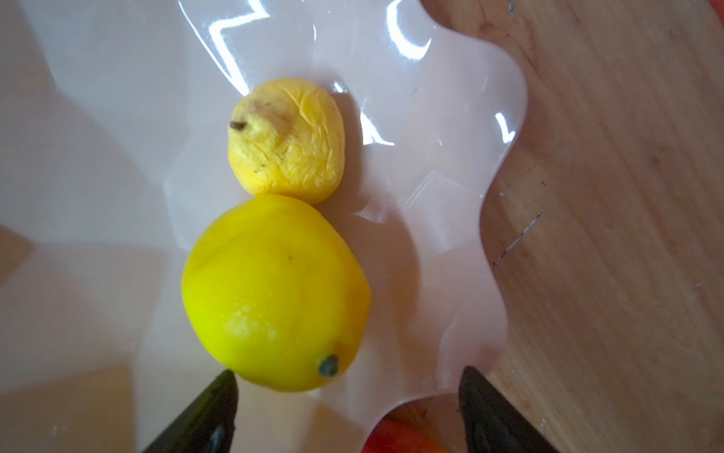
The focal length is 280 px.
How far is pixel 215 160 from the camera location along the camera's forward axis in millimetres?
148

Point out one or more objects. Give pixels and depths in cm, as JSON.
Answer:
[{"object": "smaller wrinkled yellow fruit", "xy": [288, 140], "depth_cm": 10.6}, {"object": "pale pink fruit bowl", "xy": [91, 112], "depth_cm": 13.2}, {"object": "smooth lemon", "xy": [275, 292], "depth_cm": 8.4}]

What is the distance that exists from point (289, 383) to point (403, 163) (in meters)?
0.103

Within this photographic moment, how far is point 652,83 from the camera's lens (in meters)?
0.198

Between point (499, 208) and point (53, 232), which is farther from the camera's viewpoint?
point (499, 208)

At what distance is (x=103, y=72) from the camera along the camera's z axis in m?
0.133

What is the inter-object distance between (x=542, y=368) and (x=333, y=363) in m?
0.163

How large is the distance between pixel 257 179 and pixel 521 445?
0.355 feet

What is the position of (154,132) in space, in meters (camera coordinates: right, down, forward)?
(-0.111, -0.047, 0.143)

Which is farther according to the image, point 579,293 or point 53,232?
point 579,293

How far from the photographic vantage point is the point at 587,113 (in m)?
0.191

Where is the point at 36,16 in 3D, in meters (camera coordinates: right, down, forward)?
(-0.147, -0.088, 0.117)

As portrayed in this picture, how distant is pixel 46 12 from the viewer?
0.119 meters

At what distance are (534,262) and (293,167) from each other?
0.163 metres

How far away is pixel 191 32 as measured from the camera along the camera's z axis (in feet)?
0.480

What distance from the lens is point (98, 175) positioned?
0.132 metres

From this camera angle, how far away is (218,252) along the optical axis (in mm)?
87

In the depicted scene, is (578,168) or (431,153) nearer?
(431,153)
